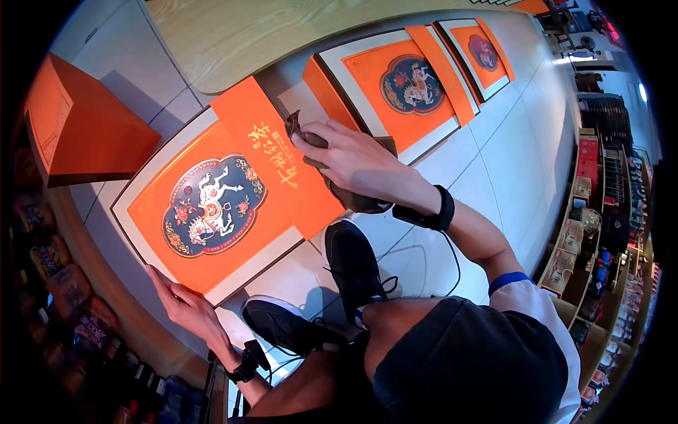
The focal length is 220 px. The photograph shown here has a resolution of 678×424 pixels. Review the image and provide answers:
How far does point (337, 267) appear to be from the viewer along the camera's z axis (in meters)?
0.434

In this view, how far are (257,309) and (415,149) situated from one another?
461mm

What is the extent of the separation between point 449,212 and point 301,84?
15.06 inches

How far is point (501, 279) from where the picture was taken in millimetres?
214

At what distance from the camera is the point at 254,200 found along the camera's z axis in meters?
0.313

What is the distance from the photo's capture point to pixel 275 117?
11.80 inches

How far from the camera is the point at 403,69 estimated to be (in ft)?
1.153

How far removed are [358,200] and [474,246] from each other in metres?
0.199

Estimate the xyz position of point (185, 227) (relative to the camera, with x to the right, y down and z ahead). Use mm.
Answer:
(-239, 21, 284)

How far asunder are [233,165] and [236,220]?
85mm

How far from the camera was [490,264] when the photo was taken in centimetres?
27.8

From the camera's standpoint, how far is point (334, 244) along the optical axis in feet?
1.420

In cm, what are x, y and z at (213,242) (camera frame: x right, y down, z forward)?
(-19.6, 4.6, 30.3)

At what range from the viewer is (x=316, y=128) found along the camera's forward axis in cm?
28.0

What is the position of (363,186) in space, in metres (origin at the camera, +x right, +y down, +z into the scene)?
(0.034, -0.034, 0.271)

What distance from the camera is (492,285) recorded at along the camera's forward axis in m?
0.221

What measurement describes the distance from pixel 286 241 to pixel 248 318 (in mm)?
224

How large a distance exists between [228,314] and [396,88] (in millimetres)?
610
